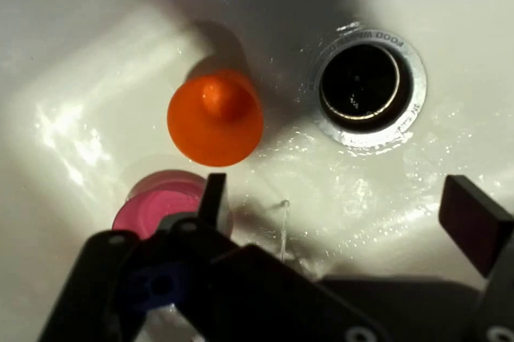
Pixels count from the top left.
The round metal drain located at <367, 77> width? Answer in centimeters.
11.2 cm

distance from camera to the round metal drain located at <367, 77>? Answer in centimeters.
38.3 cm

